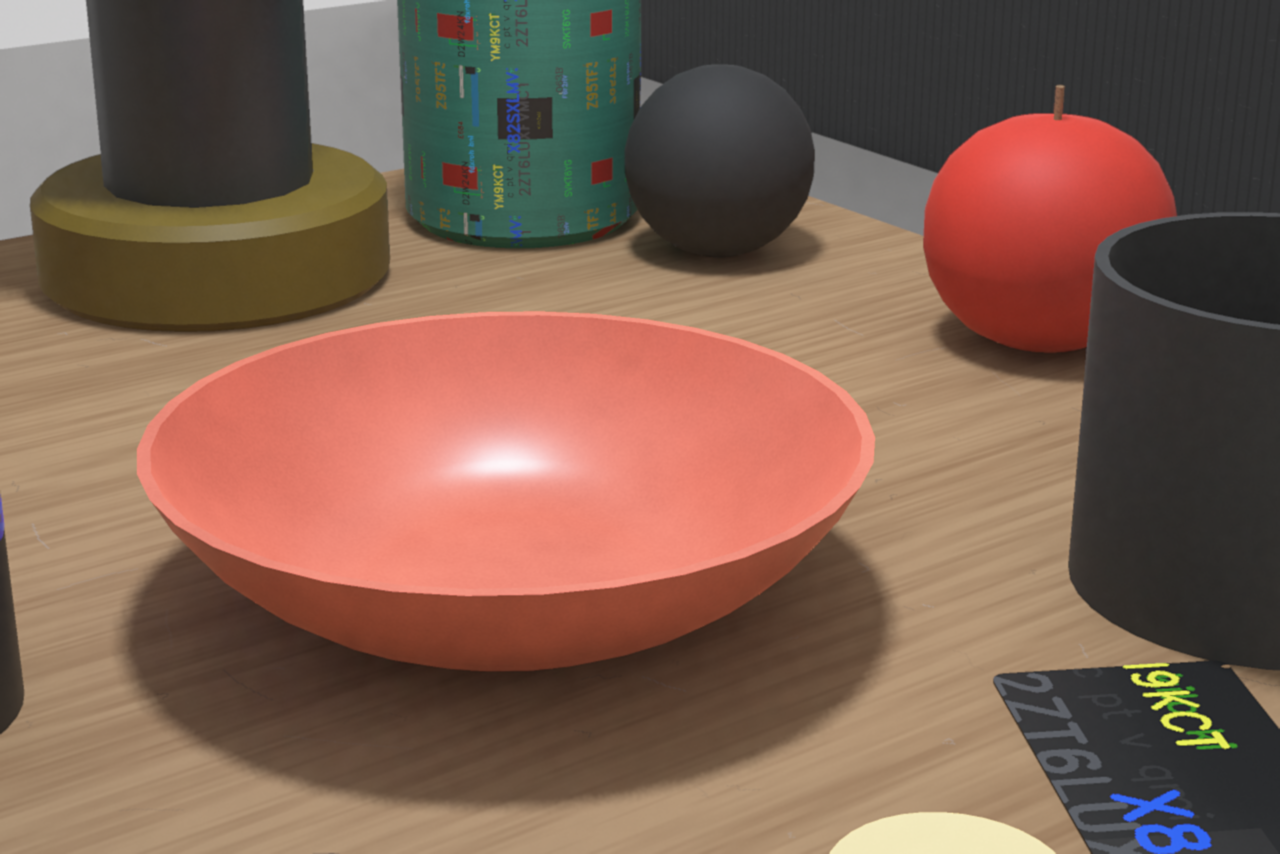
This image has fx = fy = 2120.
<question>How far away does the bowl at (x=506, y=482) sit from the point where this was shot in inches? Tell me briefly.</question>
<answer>Depth: 21.6 in.</answer>
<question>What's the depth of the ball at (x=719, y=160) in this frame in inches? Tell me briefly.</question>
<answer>Its depth is about 27.9 in.</answer>
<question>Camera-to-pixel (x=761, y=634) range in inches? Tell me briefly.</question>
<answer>About 19.1 in.</answer>
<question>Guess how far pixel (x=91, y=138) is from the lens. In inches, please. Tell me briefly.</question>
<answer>171.4 in.</answer>
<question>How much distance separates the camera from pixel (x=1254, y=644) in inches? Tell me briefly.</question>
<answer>Somewhere near 18.5 in.</answer>
